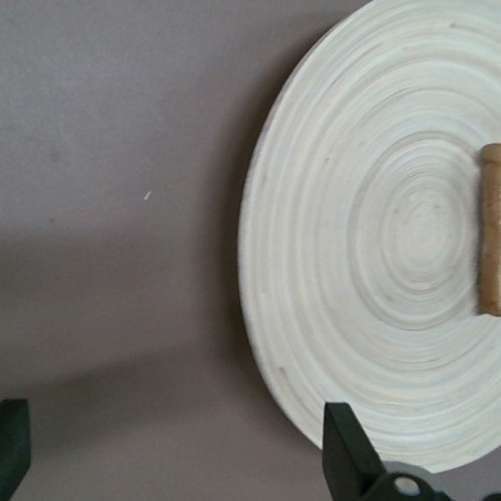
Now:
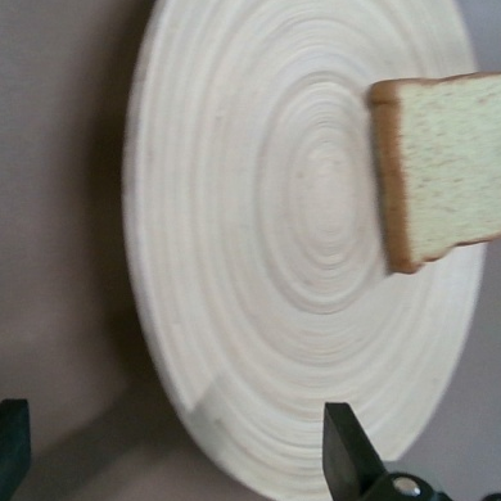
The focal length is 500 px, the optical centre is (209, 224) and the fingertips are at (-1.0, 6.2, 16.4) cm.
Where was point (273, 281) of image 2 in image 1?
[356, 288]
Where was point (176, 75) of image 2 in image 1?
[293, 128]
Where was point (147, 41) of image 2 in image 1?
[274, 106]
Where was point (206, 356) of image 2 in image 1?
[283, 323]
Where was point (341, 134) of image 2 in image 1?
[445, 183]
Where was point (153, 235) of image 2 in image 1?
[256, 230]
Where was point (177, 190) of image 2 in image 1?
[282, 205]
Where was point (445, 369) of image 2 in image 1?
out of view
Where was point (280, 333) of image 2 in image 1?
[354, 330]
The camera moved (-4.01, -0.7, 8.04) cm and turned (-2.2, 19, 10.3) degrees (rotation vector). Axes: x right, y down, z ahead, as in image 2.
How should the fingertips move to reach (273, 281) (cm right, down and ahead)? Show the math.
In image 1: (356, 288)
Lens distortion: small
Corrected for the turn = (356, 288) rotated by (2.2, -19, -10.3) degrees = (194, 255)
Shift in x = 194 - 273 = -79 px
Pixels from centre = 194 - 209 = -15 px
Depth = (focal length · move right - pixels from centre · move ahead) / shift = (500 · (-4.01) - (-15) · 8.04) / (-79) = (-2005 - (-120.6)) / (-79) = -1884.4 / (-79) = 23.9 cm
Right of the camera = (x - centre x) · depth / focal length = (273 - 209) · 23.9 / 500 = 3.1 cm
Down from the camera = (y - centre y) · depth / focal length = (281 - 224) · 23.9 / 500 = 2.7 cm
From the fingertips = (right, down, depth) - fingertips = (3.1, 2.7, 23.9) - (-1.0, 6.2, 16.4) = (4.1, -3.5, 7.5) cm
Between the fingers? no
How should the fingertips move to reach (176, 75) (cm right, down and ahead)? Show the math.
In image 1: (293, 128)
Lens distortion: small
Corrected for the turn = (293, 128) rotated by (2.2, -19, -10.3) degrees = (106, 109)
Shift in x = 106 - 176 = -70 px
Pixels from centre = 106 - 209 = -103 px
Depth = (focal length · move right - pixels from centre · move ahead) / shift = (500 · (-4.01) - (-103) · 8.04) / (-70) = (-2005 - (-828.12)) / (-70) = -1176.88 / (-70) = 16.8 cm
Right of the camera = (x - centre x) · depth / focal length = (176 - 209) · 16.8 / 500 = -1.1 cm
Down from the camera = (y - centre y) · depth / focal length = (75 - 224) · 16.8 / 500 = -5.0 cm
From the fingertips = (right, down, depth) - fingertips = (-1.1, -5.0, 16.8) - (-1.0, 6.2, 16.4) = (-0.1, -11.2, 0.4) cm
Between the fingers? no
